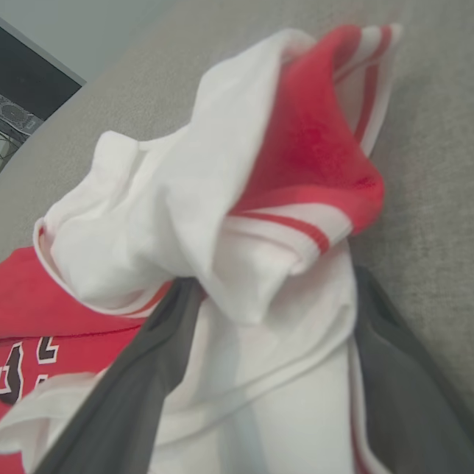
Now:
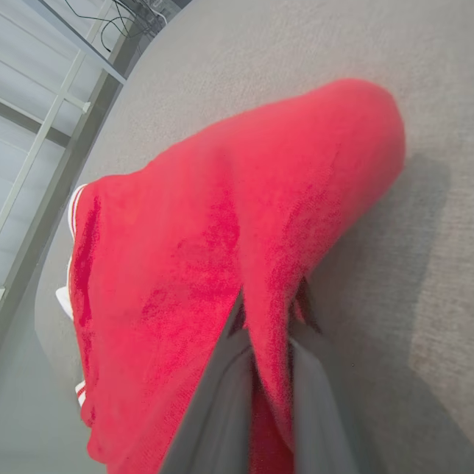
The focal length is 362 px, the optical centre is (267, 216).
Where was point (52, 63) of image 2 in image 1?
out of view
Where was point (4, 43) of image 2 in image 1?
out of view
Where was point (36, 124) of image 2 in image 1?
out of view
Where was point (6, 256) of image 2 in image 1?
out of view
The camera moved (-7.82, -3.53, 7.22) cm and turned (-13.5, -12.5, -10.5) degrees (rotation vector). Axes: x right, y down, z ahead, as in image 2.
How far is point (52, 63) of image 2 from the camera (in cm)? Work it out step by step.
Match in image 1: out of view, so can't triangulate
Depth by eye: about 149.6 cm
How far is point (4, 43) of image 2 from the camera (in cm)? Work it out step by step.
Match in image 1: out of view, so can't triangulate
Depth by eye: about 138.6 cm
